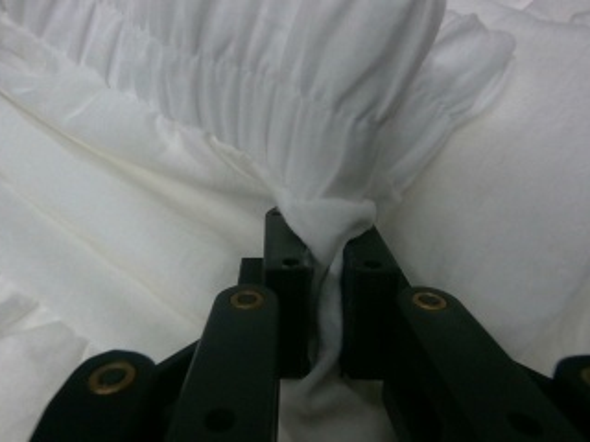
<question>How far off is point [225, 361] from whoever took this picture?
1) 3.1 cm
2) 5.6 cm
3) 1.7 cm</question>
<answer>2</answer>
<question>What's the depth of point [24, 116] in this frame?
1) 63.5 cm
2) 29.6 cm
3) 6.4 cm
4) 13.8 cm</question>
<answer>4</answer>
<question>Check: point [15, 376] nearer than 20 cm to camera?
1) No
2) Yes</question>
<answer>2</answer>
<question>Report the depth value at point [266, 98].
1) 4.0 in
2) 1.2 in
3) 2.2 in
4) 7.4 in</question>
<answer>1</answer>
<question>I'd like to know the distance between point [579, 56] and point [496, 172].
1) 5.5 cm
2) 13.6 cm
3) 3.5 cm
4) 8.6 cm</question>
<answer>1</answer>
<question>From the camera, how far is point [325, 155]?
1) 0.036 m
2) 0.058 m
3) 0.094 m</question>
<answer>3</answer>
